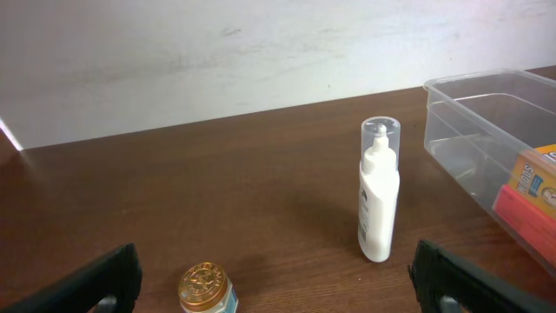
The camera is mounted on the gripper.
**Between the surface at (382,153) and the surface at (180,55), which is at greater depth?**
The surface at (180,55).

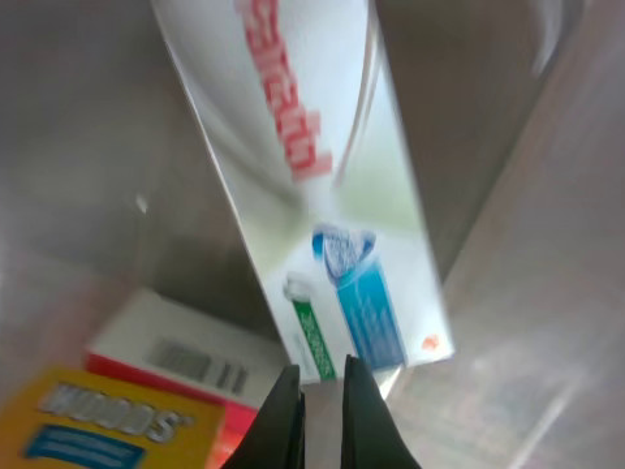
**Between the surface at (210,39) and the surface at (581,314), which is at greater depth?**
The surface at (581,314).

